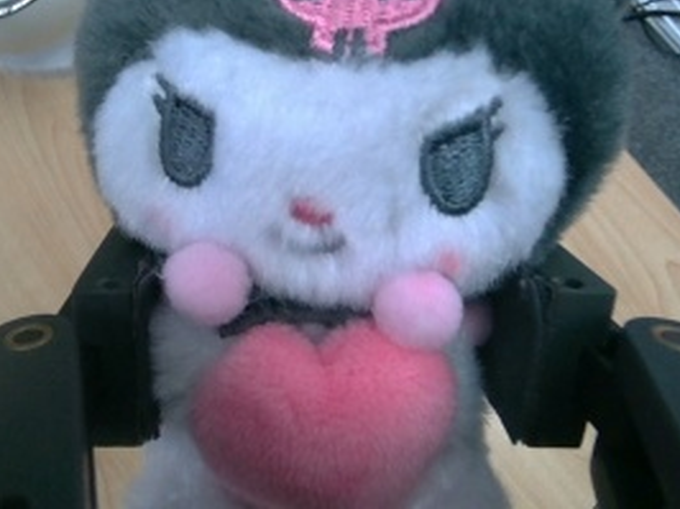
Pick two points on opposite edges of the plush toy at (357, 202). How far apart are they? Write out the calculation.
True size ≈ 6.2 cm
Edges: (111, 202), (581, 202)
Size in the image = 581 − 111 = 470 px
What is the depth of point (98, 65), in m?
0.070
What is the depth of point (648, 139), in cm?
108.4
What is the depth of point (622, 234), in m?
0.350
